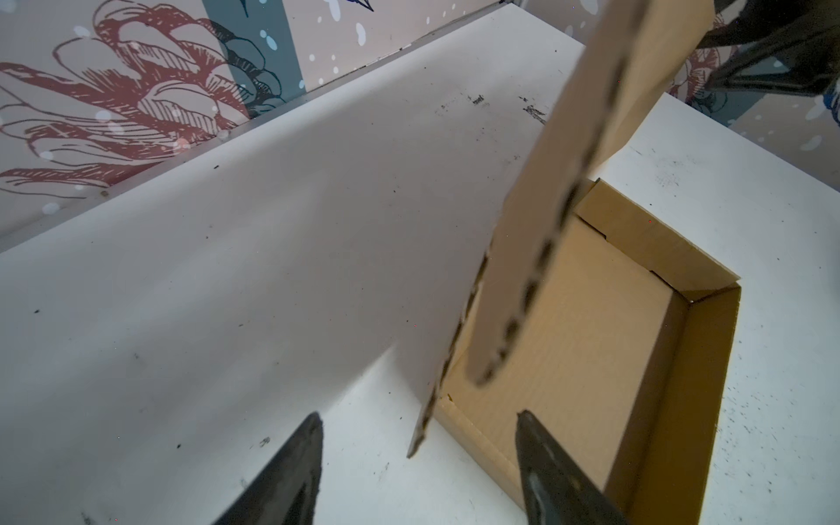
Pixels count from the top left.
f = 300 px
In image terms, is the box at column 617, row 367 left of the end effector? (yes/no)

No.

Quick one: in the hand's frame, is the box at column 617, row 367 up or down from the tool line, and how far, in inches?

Down 4.9 in.

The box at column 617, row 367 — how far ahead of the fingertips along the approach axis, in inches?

~5.5 in.

